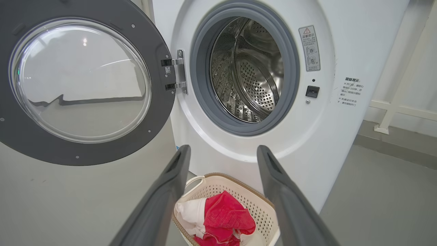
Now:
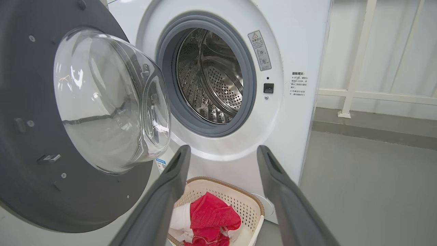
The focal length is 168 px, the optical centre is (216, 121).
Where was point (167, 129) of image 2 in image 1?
[192, 120]
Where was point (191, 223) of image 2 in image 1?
[205, 220]
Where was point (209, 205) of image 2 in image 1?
[225, 204]
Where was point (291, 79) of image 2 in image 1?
[343, 85]
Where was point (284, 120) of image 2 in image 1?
[325, 129]
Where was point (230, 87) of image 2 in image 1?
[261, 84]
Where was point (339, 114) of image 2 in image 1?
[376, 128]
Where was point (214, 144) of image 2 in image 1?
[238, 142]
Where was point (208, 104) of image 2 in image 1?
[235, 99]
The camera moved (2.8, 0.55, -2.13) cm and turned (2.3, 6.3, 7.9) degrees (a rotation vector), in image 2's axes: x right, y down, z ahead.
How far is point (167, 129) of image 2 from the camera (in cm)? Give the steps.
Match in image 1: (192, 120)
Lens distortion: small
Corrected for the turn = (192, 120) rotated by (-2.3, -6.3, -7.9) degrees = (173, 131)
Disparity in x = 173 - 167 = 6 px, too small to triangulate
Depth by eye: about 39.8 cm
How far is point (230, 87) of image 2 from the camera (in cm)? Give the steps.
Match in image 1: (261, 84)
Lens distortion: small
Corrected for the turn = (261, 84) rotated by (-2.3, -6.3, -7.9) degrees = (237, 87)
Disparity in x = 237 - 230 = 7 px, too small to triangulate
Depth by eye: about 71.5 cm
